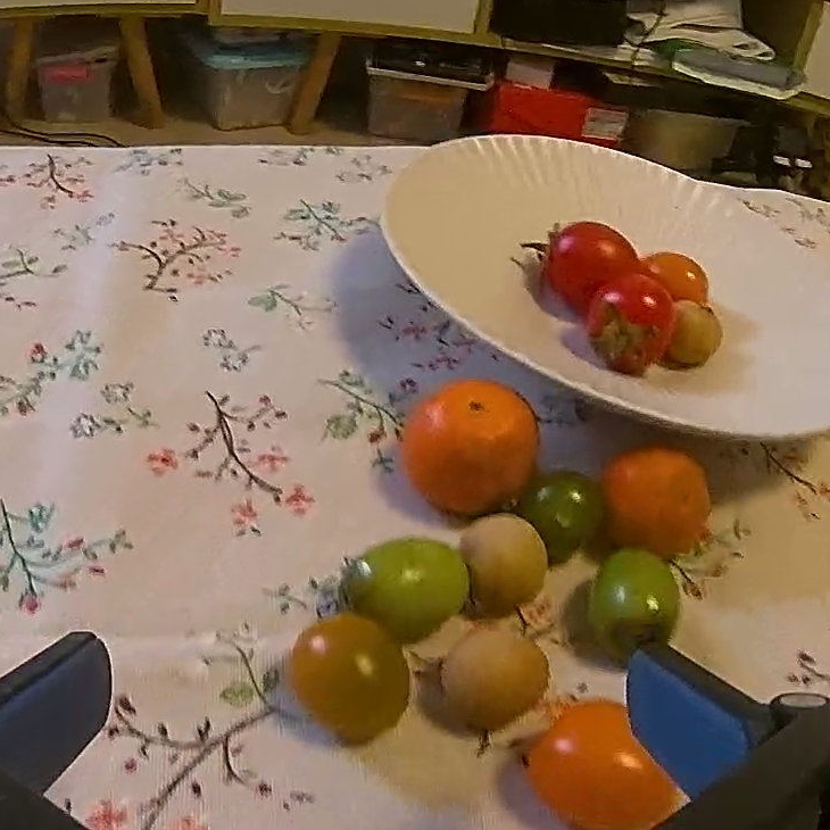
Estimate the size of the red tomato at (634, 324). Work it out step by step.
True span ≈ 3.5 cm
Edge pixels: (604, 285), (661, 358)
Span in the image = sqrt((661 - 604)^2 + (358 - 285)^2) = 93 px
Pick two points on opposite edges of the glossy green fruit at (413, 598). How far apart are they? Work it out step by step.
True span ≈ 2.7 cm
Edge pixels: (384, 543), (431, 632)
Span in the image = sqrt((431 - 384)^2 + (632 - 543)^2) = 101 px
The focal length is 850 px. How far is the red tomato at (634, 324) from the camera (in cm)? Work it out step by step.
Distance from the camera = focal length * true span / span in the image = 850 * 3.5 / 93 = 32.0 cm
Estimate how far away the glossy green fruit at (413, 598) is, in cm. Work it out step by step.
Distance from the camera = focal length * true span / span in the image = 850 * 2.7 / 101 = 22.7 cm
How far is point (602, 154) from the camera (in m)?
0.39
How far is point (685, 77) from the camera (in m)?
1.14
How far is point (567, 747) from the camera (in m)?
0.19
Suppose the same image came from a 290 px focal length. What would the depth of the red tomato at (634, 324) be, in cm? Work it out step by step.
Distance from the camera = focal length * true span / span in the image = 290 * 3.5 / 93 = 10.9 cm
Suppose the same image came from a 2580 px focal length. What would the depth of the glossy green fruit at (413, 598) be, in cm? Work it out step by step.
Distance from the camera = focal length * true span / span in the image = 2580 * 2.7 / 101 = 69.0 cm
